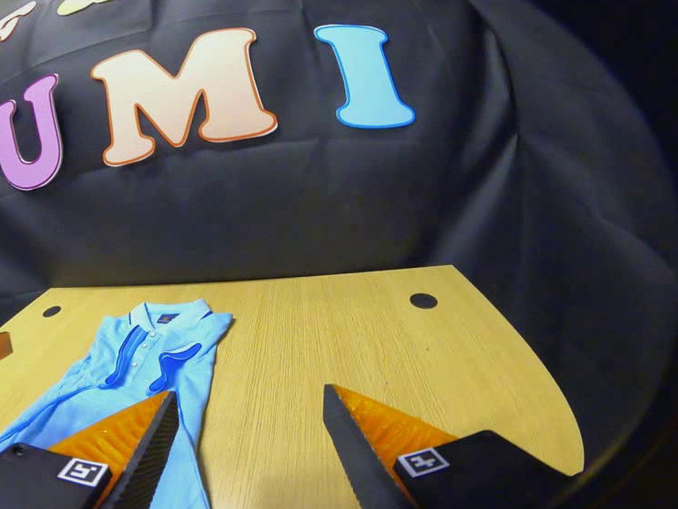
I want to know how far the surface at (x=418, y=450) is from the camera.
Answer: 3.3 inches
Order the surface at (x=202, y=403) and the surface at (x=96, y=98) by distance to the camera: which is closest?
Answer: the surface at (x=202, y=403)
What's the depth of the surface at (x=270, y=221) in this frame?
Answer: 22.7 inches
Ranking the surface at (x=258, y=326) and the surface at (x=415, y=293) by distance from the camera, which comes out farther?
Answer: the surface at (x=415, y=293)
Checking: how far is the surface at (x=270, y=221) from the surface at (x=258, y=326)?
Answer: 9.5 inches
